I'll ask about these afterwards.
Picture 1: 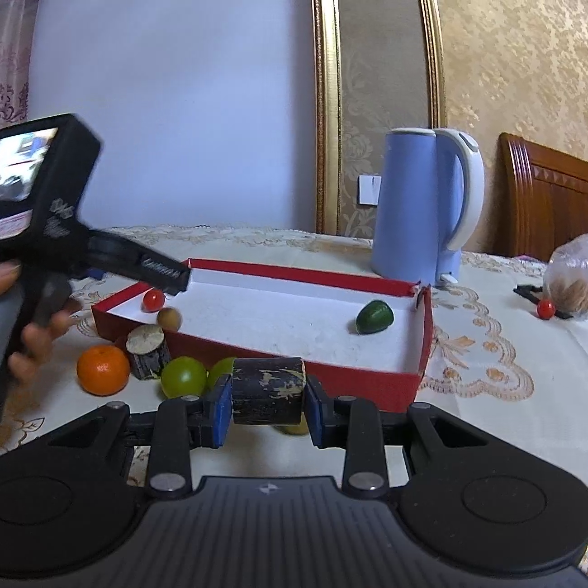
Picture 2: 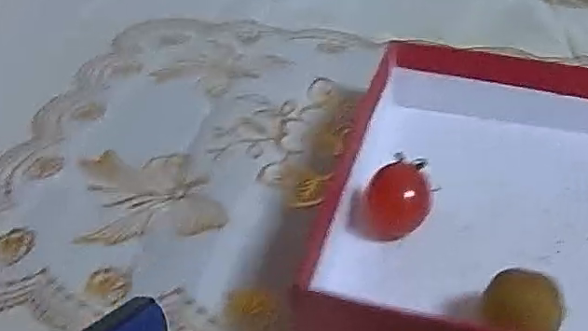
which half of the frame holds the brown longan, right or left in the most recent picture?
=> Right.
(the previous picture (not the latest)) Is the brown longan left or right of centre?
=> Left.
